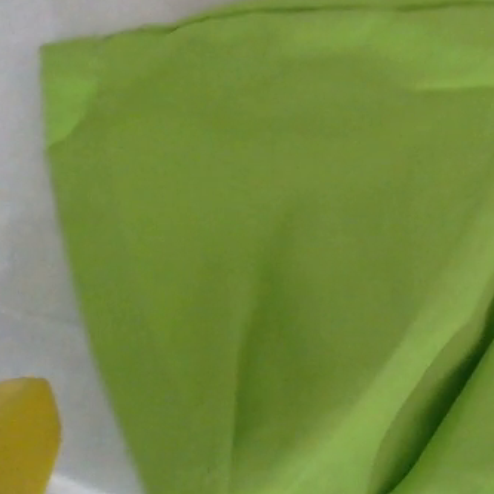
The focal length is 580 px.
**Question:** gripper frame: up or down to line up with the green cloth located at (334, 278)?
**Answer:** down

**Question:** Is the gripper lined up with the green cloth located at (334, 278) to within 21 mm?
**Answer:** no

